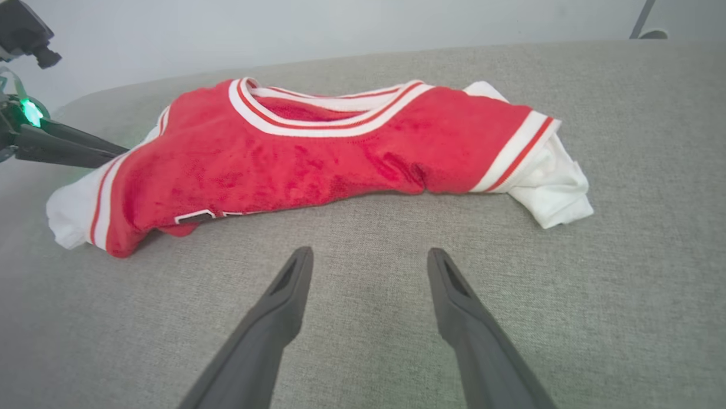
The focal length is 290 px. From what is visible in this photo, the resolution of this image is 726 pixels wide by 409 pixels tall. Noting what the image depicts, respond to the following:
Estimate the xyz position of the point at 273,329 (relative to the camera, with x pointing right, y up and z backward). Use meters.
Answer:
(-0.023, -0.032, -0.076)

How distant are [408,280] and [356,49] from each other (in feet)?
1.51

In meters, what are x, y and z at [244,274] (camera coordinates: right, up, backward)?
(-0.080, -0.047, -0.198)

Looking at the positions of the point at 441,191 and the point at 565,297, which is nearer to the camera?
the point at 565,297

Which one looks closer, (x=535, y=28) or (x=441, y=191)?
(x=441, y=191)

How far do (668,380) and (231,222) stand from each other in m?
0.27

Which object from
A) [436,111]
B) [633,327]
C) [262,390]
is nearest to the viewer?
[262,390]

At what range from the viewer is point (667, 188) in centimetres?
16.7

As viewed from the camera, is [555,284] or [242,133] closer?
[555,284]

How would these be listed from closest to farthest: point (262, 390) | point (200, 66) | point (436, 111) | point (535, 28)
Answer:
1. point (262, 390)
2. point (436, 111)
3. point (535, 28)
4. point (200, 66)

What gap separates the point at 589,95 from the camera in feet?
0.73

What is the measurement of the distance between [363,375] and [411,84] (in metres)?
0.19

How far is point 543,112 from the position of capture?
22.1 centimetres

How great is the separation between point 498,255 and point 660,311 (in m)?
0.08

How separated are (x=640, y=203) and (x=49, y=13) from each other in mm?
973

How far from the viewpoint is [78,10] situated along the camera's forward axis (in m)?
0.54

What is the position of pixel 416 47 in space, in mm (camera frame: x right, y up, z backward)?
(90, 261, -483)

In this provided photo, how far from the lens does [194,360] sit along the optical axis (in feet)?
0.59

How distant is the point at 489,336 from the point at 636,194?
0.17 m

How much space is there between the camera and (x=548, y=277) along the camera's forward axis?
155 millimetres

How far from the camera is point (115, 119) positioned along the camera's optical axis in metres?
0.38

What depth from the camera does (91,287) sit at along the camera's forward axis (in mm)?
226

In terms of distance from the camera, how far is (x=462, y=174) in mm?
168
